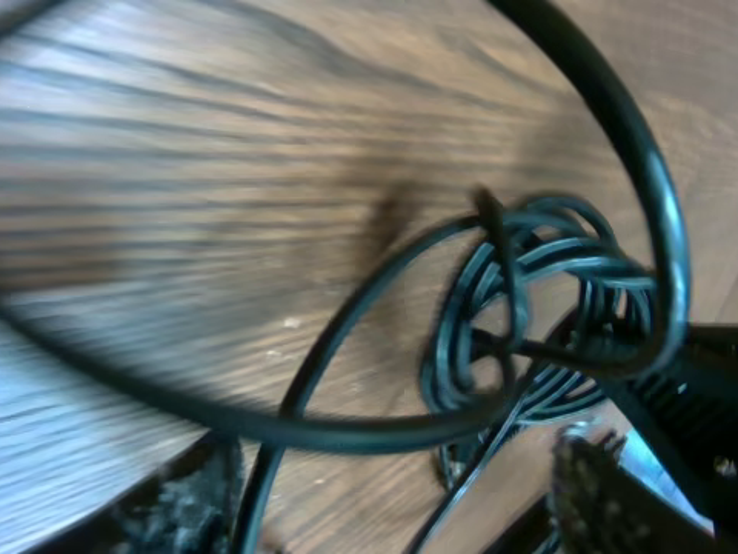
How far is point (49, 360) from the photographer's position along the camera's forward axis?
0.11 meters

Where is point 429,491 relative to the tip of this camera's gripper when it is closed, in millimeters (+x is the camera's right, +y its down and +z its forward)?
(28, 84, 177)

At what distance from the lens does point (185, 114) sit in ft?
0.34

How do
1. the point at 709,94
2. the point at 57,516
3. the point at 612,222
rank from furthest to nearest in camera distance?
the point at 709,94
the point at 612,222
the point at 57,516

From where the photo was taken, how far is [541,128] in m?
0.19

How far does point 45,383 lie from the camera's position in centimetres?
10.8

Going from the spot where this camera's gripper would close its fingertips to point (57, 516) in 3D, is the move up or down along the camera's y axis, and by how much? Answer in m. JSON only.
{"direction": "down", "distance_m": 0.023}

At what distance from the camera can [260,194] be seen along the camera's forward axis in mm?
122

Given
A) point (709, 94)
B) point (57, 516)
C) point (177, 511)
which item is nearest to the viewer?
point (177, 511)

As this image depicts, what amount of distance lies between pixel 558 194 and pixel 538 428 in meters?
0.21

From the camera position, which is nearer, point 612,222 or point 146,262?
point 146,262

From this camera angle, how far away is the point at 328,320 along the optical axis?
0.16 m

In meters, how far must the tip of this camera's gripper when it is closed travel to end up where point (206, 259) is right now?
0.06

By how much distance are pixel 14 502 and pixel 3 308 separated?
48 millimetres

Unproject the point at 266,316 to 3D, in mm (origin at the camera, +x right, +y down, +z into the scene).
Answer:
(-28, 11, 140)

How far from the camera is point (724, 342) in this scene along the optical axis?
0.536 ft

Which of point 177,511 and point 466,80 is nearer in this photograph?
point 177,511

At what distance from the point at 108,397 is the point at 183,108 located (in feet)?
0.22

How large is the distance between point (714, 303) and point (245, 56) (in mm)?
848

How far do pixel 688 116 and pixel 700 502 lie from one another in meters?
0.24

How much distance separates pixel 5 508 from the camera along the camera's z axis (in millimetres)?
114

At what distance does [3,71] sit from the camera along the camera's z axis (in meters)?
0.08

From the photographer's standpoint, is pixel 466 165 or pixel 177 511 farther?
pixel 466 165

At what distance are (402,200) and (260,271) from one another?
5.1 cm

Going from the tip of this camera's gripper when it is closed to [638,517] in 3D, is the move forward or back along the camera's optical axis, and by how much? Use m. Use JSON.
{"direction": "back", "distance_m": 0.034}

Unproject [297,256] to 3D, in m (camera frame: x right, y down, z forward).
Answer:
(-0.019, -0.006, 0.138)

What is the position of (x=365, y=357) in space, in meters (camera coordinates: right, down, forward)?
(-0.001, 0.029, 0.179)
